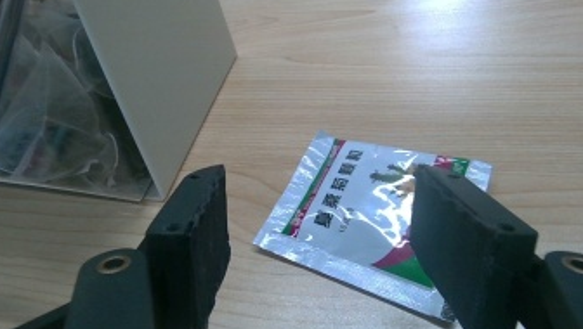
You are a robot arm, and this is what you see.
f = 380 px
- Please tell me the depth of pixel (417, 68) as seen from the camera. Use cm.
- 22.6 cm
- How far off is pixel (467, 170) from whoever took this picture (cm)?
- 16.6 cm
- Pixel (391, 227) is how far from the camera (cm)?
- 15.7 cm
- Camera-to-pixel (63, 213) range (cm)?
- 20.7 cm
